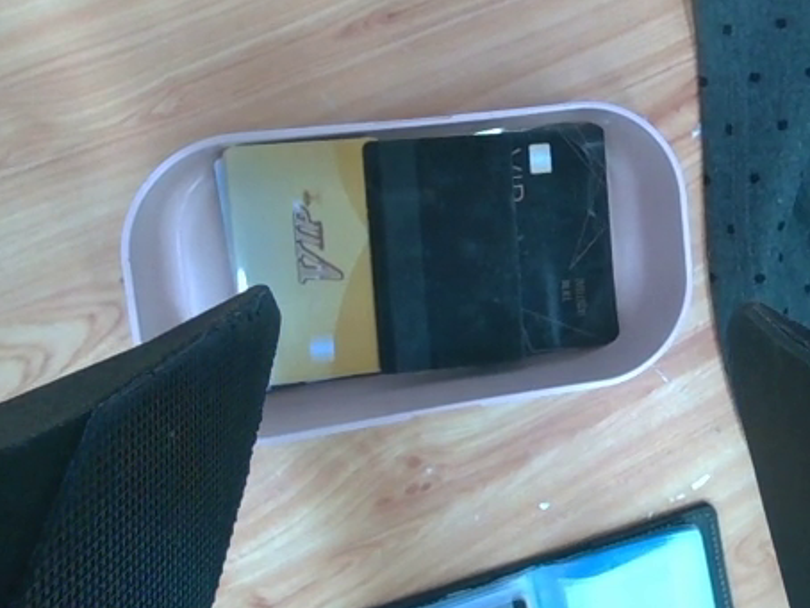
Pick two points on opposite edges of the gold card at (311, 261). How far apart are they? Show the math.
Physical size: about 4.7 cm
Opposite edges: (237, 267), (370, 258)
Size in pixels = sqrt((370 - 237)^2 + (267 - 258)^2) = 133 px
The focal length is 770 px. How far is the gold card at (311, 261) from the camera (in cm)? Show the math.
Depth = focal length * physical size / size in pixels = 770 * 4.7 / 133 = 27.2 cm
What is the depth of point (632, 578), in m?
0.310
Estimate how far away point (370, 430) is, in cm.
30.1
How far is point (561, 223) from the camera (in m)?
0.297
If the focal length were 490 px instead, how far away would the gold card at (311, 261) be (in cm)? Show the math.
Depth = focal length * physical size / size in pixels = 490 * 4.7 / 133 = 17.3 cm
